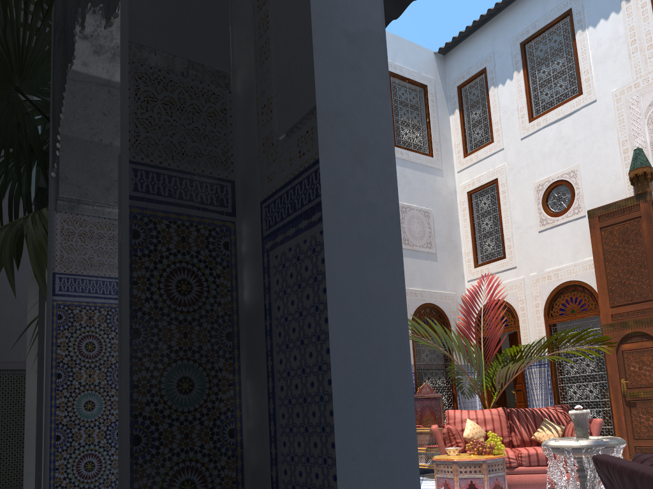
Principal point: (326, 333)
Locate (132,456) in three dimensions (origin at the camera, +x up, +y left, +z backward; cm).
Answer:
(-26, 41, -119)

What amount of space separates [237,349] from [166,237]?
0.31m

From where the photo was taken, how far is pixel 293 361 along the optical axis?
3.77ft

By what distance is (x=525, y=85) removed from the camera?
246 inches

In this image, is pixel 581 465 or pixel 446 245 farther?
pixel 446 245

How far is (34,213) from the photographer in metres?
3.02

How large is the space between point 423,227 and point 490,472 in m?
3.42

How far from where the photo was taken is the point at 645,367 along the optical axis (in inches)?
196

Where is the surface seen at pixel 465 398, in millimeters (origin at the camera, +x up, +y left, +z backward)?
(-772, -1635, -6556)

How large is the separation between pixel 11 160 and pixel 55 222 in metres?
1.85

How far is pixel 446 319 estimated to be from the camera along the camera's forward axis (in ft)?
21.7

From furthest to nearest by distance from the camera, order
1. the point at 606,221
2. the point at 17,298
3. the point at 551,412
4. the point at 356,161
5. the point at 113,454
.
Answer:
1. the point at 17,298
2. the point at 606,221
3. the point at 551,412
4. the point at 113,454
5. the point at 356,161

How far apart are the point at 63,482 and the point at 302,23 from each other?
1.77 metres

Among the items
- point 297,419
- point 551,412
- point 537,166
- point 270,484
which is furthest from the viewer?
point 537,166

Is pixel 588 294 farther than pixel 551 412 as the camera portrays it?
Yes

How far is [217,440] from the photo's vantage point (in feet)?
4.25

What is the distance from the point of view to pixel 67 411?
2.11 meters

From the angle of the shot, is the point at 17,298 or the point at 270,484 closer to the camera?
the point at 270,484

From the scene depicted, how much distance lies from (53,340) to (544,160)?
548 cm

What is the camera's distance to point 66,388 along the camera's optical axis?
2.12 metres

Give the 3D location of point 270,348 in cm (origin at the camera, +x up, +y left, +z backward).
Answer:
(-4, 12, -124)

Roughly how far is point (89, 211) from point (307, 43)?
1.46m

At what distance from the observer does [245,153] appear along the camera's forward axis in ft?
4.64
